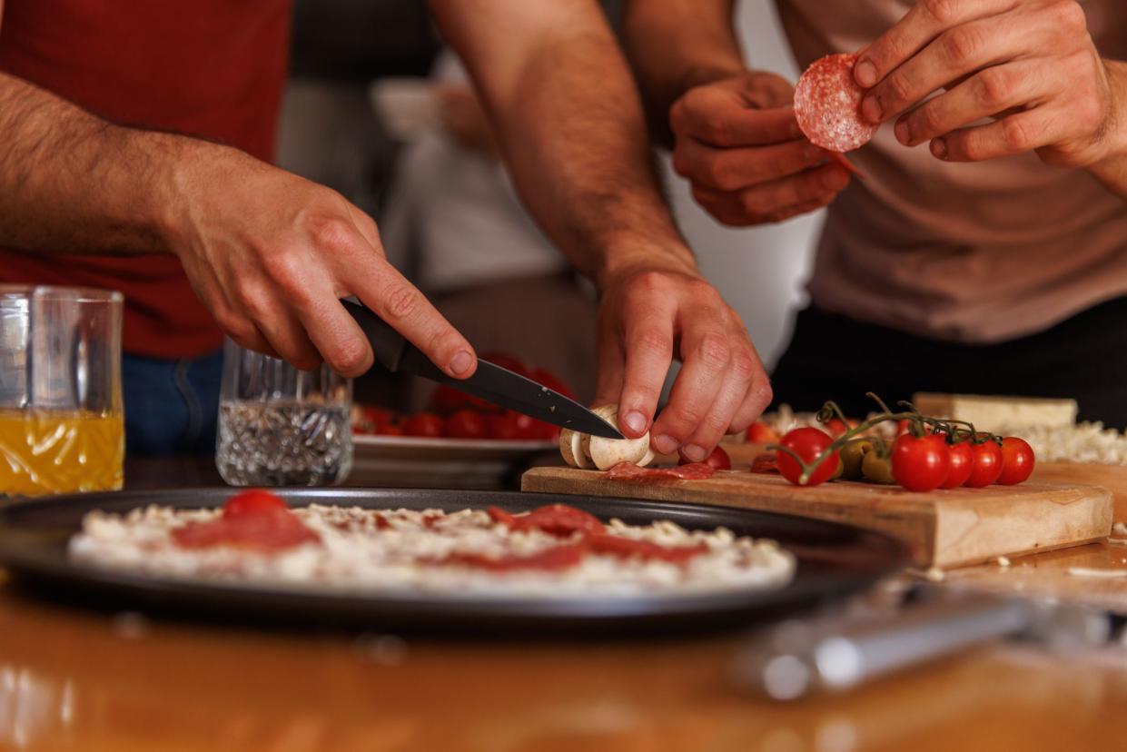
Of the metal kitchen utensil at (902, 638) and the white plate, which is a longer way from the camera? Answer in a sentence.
The white plate lies farther out.
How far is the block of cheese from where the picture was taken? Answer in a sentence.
That's 1.107 metres.
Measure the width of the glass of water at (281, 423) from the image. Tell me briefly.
About 0.078 metres across.
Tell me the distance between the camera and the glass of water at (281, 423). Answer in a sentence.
It's about 1.011 metres away.
